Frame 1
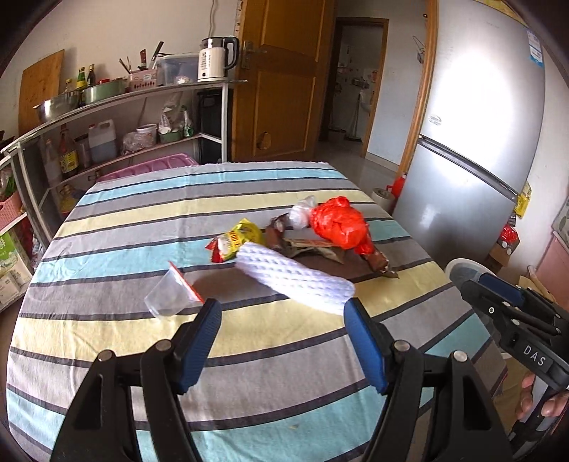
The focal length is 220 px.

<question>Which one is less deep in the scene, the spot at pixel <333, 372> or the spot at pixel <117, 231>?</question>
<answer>The spot at pixel <333, 372>.</answer>
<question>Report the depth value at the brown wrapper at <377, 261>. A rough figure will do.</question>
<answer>About 23 cm.</answer>
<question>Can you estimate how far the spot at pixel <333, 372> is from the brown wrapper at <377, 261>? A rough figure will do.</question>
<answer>About 14 cm.</answer>
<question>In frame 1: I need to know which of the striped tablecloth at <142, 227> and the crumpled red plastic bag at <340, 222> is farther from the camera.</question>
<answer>The striped tablecloth.</answer>
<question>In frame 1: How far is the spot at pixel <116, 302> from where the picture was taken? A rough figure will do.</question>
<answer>About 17 cm.</answer>
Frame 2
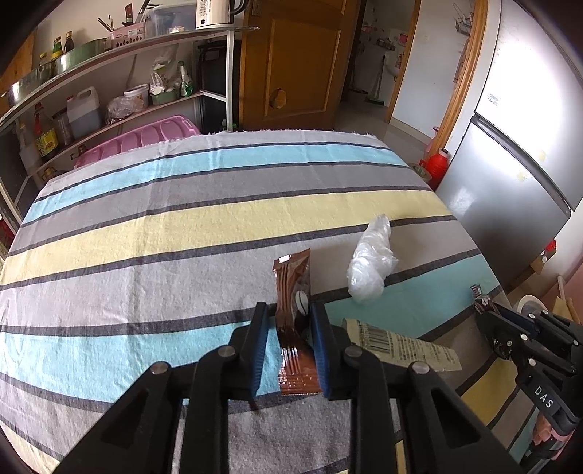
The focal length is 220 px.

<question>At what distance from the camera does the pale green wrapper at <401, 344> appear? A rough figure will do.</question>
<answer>About 11 cm.</answer>
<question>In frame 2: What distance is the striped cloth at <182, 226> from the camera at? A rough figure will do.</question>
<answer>About 16 cm.</answer>
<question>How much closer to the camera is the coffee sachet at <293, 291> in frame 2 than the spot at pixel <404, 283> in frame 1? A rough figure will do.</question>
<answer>11 cm.</answer>
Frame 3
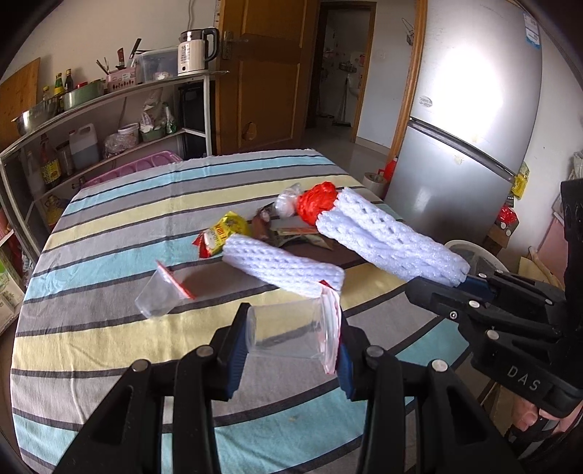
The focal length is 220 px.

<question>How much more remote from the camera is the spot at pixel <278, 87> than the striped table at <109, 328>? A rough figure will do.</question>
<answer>About 104 cm.</answer>
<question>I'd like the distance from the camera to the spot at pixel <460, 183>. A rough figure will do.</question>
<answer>About 62 cm.</answer>
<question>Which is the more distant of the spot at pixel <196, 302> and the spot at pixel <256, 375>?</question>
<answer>The spot at pixel <196, 302>.</answer>
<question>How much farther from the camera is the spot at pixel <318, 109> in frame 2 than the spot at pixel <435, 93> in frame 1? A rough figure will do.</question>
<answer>73 cm.</answer>
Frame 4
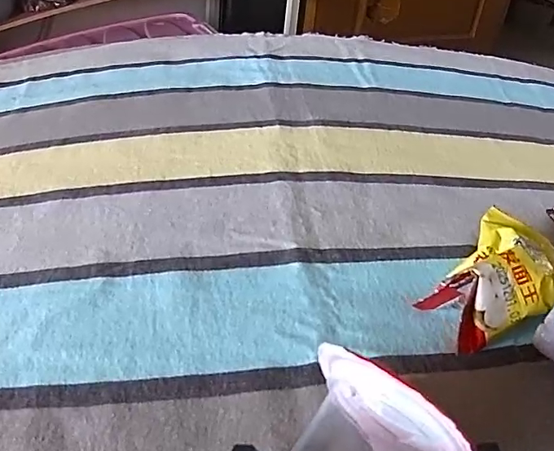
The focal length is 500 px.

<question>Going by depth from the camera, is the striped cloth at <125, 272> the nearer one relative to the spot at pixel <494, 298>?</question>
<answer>No.</answer>
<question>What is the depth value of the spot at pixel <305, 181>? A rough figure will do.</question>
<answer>About 22 cm.</answer>
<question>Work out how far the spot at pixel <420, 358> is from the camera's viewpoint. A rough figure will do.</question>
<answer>About 15 cm.</answer>
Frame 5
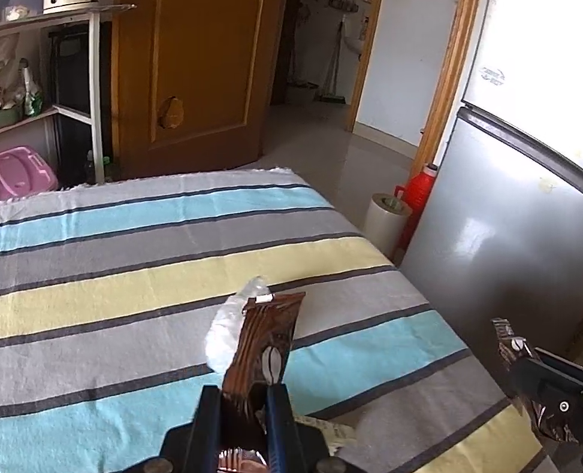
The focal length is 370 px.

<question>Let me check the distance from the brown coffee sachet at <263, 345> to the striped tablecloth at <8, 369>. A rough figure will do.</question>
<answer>About 17 cm.</answer>
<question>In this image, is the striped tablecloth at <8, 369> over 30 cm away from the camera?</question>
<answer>No.</answer>
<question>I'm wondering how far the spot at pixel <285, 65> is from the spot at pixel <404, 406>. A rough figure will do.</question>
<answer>About 306 cm.</answer>
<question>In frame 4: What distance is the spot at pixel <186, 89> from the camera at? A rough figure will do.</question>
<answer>About 30 cm.</answer>
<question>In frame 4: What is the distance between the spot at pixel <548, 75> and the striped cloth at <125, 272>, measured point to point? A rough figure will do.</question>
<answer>About 39 cm.</answer>
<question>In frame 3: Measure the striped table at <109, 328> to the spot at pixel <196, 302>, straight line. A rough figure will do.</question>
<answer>About 9 cm.</answer>
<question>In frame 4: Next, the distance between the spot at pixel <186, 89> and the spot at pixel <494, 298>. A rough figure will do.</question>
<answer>About 22 cm.</answer>
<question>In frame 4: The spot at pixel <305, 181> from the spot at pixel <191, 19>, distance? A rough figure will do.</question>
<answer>About 94 cm.</answer>
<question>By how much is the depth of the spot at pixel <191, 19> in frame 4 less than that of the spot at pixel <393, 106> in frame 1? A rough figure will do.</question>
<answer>86 cm.</answer>
